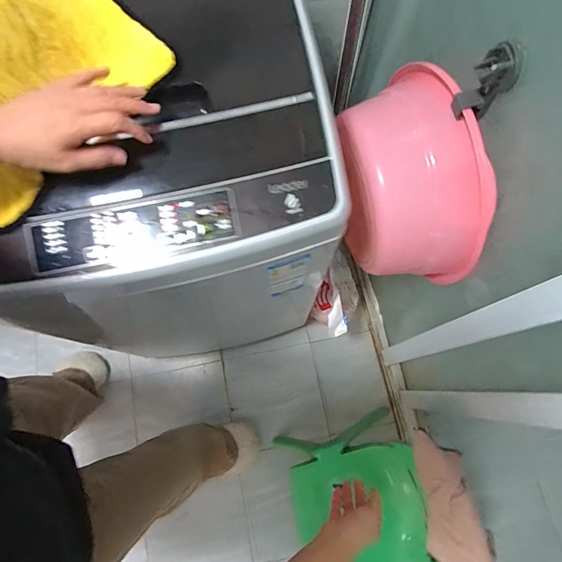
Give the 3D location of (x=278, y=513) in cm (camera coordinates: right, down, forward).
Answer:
(-0.7, 68.3, 112.2)

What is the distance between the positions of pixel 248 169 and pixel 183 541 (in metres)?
1.076

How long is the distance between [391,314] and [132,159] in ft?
3.179

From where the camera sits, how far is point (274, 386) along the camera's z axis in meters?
1.222

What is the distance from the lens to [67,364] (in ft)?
3.958

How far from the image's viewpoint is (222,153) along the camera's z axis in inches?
18.07

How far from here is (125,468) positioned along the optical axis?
670mm

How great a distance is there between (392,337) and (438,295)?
0.193 metres

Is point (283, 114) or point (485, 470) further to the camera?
point (485, 470)

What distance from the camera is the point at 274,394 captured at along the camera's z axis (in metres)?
1.216

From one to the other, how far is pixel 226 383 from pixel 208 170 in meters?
0.907

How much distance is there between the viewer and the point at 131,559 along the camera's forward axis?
1049mm

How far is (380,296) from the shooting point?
4.094 ft

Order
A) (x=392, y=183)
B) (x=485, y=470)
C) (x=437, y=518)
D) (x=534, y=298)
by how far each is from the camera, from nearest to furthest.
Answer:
(x=534, y=298) → (x=392, y=183) → (x=437, y=518) → (x=485, y=470)

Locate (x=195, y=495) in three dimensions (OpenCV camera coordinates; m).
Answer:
(-0.251, 0.627, 1.114)

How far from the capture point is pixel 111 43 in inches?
18.64

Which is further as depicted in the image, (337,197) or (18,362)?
(18,362)

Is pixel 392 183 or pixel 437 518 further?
pixel 437 518

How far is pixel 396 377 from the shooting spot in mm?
1164

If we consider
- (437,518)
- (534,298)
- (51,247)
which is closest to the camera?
(51,247)

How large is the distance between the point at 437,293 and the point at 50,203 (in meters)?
1.012

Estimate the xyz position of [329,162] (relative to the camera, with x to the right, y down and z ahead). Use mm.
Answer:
(59, -144, 466)

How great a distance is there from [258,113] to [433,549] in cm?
86.4
